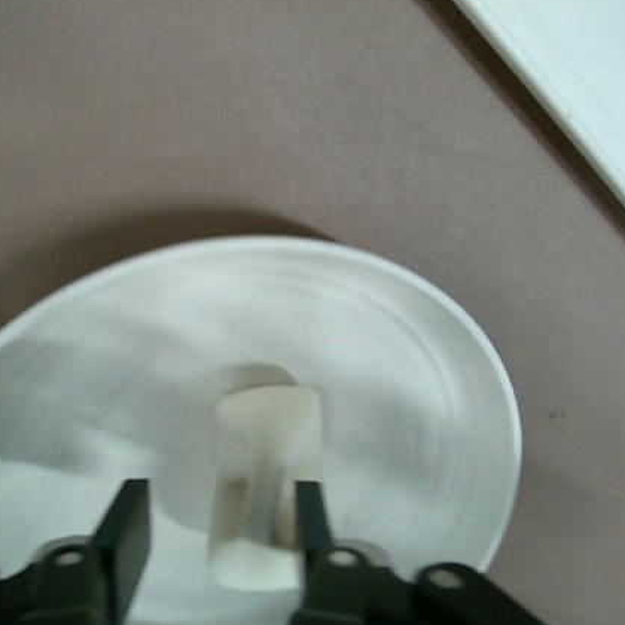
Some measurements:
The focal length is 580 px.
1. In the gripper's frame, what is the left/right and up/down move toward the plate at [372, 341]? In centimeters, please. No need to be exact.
right by 4 / up by 5
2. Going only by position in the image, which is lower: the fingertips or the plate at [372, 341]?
the fingertips
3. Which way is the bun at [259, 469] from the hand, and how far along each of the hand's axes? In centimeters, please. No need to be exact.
right by 1 / up by 2 / back by 1
